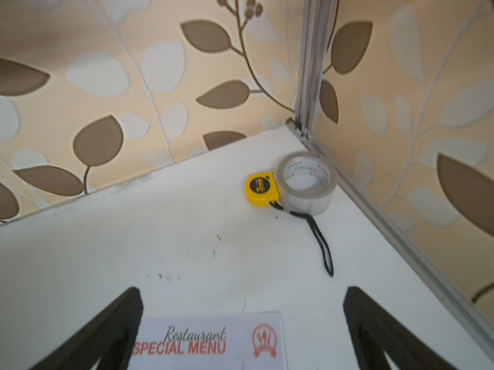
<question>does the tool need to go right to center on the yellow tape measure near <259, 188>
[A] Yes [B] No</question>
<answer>[A]</answer>
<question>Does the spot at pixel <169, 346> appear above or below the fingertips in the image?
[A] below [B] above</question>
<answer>[A]</answer>
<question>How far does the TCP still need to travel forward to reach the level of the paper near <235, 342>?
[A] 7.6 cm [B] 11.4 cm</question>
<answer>[A]</answer>
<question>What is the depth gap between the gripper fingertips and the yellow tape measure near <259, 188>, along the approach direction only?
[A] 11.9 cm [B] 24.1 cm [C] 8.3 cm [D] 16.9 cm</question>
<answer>[B]</answer>
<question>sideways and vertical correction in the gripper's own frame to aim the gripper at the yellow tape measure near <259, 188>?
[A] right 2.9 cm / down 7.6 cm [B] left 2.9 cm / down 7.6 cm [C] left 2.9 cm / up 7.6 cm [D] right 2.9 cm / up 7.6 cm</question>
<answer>[A]</answer>
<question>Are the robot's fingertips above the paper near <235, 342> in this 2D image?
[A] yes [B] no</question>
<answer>[A]</answer>
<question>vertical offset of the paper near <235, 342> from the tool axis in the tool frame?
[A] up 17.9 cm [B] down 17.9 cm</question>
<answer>[B]</answer>
